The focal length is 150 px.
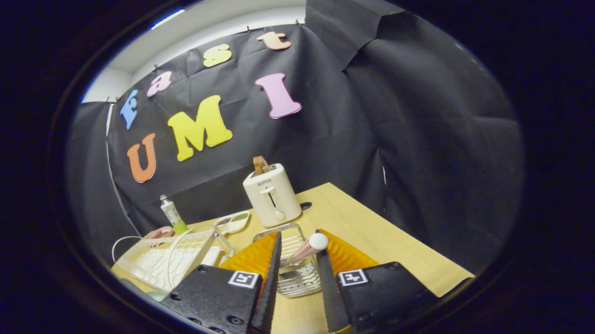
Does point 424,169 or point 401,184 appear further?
point 401,184

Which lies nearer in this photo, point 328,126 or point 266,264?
point 266,264

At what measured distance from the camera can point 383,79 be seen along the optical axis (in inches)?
18.91

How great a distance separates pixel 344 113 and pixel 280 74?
39.8 cm

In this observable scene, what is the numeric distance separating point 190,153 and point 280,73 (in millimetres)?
632

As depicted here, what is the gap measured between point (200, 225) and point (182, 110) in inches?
26.32

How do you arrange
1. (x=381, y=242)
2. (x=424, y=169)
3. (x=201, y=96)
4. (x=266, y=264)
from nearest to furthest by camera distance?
1. (x=266, y=264)
2. (x=381, y=242)
3. (x=424, y=169)
4. (x=201, y=96)

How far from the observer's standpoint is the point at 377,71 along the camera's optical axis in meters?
0.475

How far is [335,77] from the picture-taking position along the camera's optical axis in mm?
683

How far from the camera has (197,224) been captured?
0.587m

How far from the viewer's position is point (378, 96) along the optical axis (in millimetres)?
575

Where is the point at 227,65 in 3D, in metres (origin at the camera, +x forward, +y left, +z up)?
(0.588, 0.381, 0.641)

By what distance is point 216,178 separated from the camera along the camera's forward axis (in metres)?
0.646

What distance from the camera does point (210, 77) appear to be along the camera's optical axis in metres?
0.582

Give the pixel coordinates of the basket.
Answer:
[300, 285]

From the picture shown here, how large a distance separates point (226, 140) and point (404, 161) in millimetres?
827

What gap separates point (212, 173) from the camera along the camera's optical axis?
2.105 feet

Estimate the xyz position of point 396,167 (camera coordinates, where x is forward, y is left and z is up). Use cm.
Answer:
(66.4, -49.5, 0.2)
